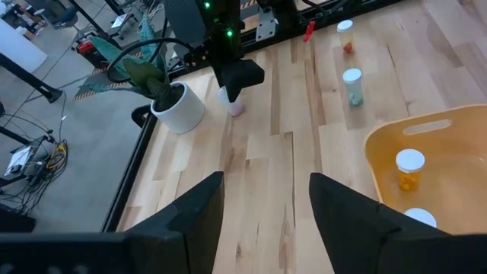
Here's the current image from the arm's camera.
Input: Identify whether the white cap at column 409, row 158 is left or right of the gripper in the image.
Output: Right.
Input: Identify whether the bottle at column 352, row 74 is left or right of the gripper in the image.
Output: Right.
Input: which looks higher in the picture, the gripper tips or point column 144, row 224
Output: The gripper tips.
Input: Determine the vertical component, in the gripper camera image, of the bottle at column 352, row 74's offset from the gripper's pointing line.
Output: 0.021 m up.
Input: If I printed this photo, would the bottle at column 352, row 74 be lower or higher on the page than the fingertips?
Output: Higher.
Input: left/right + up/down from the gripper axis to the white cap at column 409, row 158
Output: 0.166 m right / 0.054 m down.
